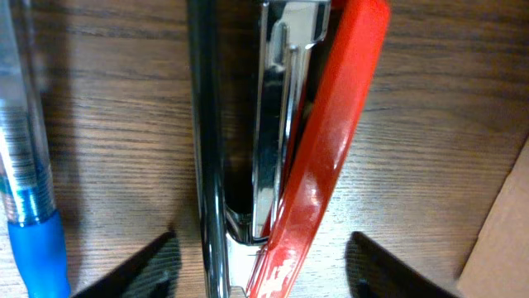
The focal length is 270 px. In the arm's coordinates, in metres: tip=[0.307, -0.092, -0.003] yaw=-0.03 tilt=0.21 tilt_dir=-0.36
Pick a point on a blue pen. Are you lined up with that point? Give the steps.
Blue pen: pixel (26, 183)
Going straight down, the gripper lands at: (262, 244)
Error right in the picture ≈ -0.062 m
Error up in the picture ≈ 0.034 m
Picture right, in the arm's axes = (cos(yaw), sin(yaw)) = (cos(-0.03), sin(-0.03)) = (1.000, -0.030)
Picture up, in the arm's axes = (-sin(yaw), cos(yaw)) = (0.030, 1.000)
Move = error right * picture right + error up * picture up = -0.062 * (1.000, -0.030) + 0.034 * (0.030, 1.000) = (-0.061, 0.036) m
Goal = tip + move = (0.307, -0.092) + (-0.061, 0.036) = (0.246, -0.056) m
Distance to move = sqrt((-0.061)^2 + 0.036^2) = 0.071 m
Lined up (within 0.02 m)? 0.071 >= 0.02, so no
